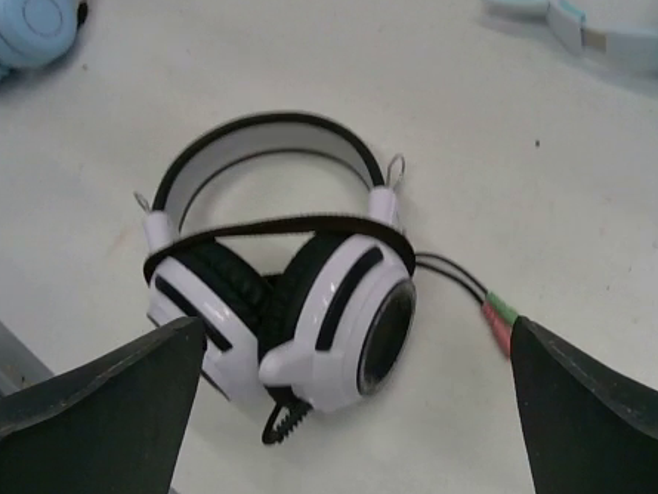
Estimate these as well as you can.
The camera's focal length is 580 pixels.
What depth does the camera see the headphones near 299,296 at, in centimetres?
Around 27.9 centimetres.
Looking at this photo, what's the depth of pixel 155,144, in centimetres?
Around 48.4 centimetres.
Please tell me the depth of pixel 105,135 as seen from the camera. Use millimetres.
The camera is 506 millimetres from pixel 105,135.
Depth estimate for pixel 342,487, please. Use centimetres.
That's 33.5 centimetres.
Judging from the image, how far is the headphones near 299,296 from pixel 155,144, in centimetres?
Straight line: 26.2 centimetres.
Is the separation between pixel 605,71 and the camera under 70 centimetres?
yes
